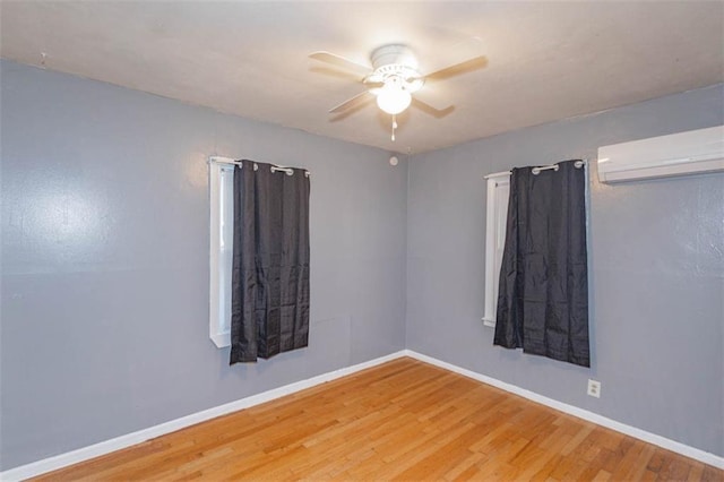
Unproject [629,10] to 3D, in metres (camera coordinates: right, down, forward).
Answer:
(1.14, -0.98, 1.55)

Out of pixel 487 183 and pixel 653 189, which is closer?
pixel 653 189

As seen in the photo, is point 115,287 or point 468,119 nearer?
point 115,287

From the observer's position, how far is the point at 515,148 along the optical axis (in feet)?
10.9

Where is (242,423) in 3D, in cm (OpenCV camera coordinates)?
(-91, 139, 275)

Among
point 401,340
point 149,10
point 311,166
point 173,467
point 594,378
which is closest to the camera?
point 149,10

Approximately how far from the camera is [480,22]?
164 cm

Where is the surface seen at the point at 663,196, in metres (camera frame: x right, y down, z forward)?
(2.08, -0.31, 2.49)

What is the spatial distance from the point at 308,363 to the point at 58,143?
99.2 inches

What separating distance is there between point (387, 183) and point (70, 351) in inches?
122

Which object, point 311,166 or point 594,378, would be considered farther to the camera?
point 311,166

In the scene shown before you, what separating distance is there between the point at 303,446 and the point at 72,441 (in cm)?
142

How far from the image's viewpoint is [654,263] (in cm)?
254

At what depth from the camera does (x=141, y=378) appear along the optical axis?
2.50 meters

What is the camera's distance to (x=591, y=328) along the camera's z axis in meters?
2.83

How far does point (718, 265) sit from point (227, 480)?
3299 millimetres

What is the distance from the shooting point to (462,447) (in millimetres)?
2467

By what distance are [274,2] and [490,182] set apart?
2.58 m

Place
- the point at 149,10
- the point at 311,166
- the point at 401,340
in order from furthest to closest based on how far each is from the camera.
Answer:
the point at 401,340 → the point at 311,166 → the point at 149,10

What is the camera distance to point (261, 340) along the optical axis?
2.97 m

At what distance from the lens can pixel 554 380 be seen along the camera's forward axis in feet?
9.99

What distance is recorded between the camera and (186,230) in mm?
2676

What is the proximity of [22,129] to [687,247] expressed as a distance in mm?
4189
